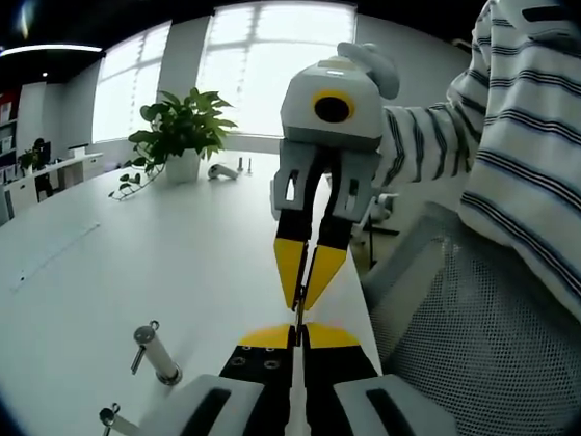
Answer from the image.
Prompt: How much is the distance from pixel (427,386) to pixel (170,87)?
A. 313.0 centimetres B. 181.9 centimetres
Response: A. 313.0 centimetres

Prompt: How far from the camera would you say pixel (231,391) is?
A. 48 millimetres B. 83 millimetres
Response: A. 48 millimetres

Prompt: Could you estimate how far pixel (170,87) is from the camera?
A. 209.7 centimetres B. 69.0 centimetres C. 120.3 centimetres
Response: A. 209.7 centimetres

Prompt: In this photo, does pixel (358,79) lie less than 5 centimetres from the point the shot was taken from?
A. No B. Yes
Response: A. No

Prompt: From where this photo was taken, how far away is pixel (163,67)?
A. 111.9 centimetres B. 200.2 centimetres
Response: B. 200.2 centimetres

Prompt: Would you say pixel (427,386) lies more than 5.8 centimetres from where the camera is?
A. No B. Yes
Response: B. Yes

